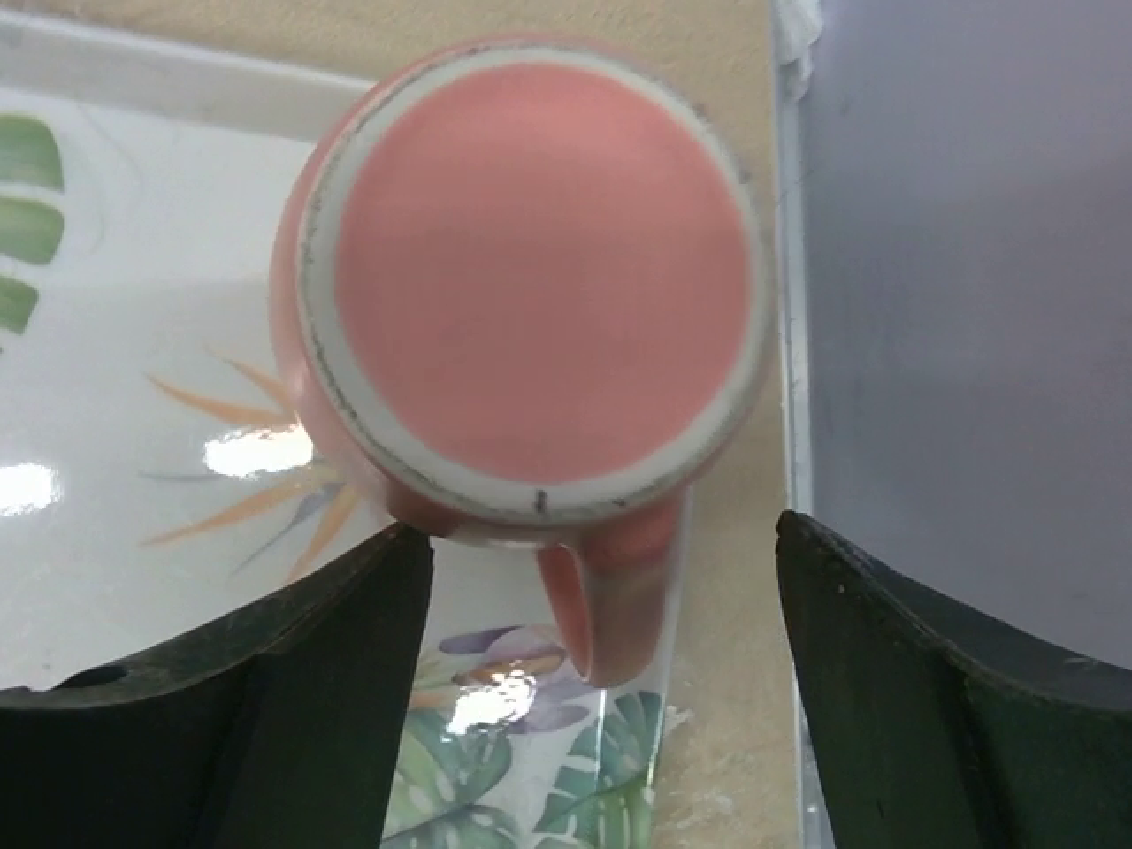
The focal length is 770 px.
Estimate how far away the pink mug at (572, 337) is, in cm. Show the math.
True span ~ 5.8 cm
Endpoints: (330, 133), (713, 455)
Apparent span = sqrt((713 - 330)**2 + (455 - 133)**2) = 500 px
Depth = focal length * true span / apparent span = 770 * 5.8 / 500 = 8.9 cm
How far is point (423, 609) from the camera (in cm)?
13.7
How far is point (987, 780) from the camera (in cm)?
6.5
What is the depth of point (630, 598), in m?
0.116
